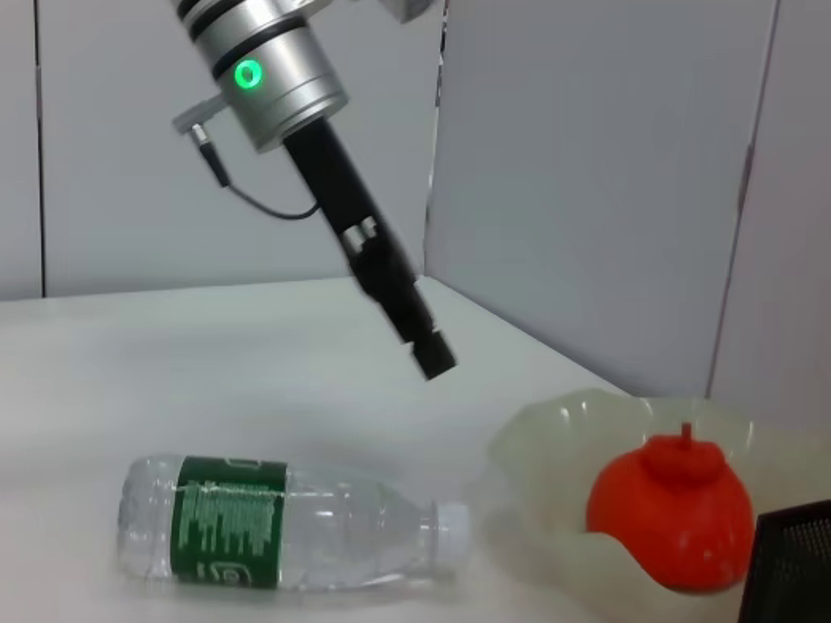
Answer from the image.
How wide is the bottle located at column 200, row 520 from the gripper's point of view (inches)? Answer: About 2.4 inches
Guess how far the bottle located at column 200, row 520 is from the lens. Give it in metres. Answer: About 0.478 metres
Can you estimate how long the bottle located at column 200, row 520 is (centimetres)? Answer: About 18.9 centimetres
